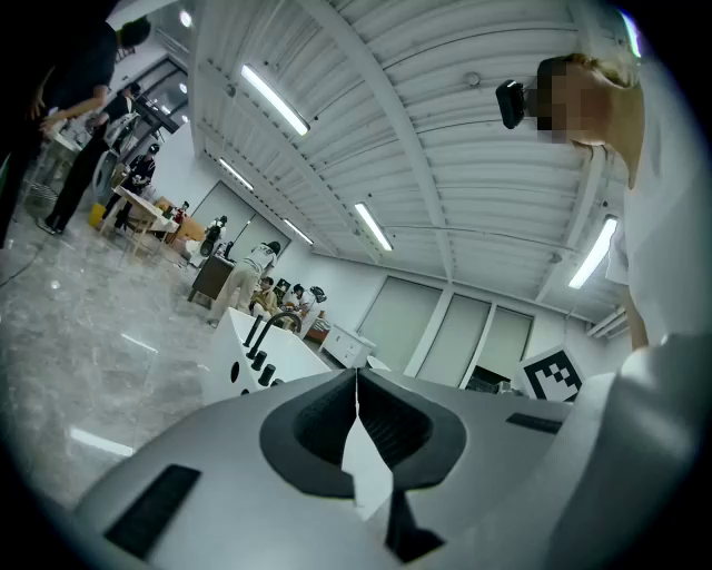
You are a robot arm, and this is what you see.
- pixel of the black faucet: [259, 340]
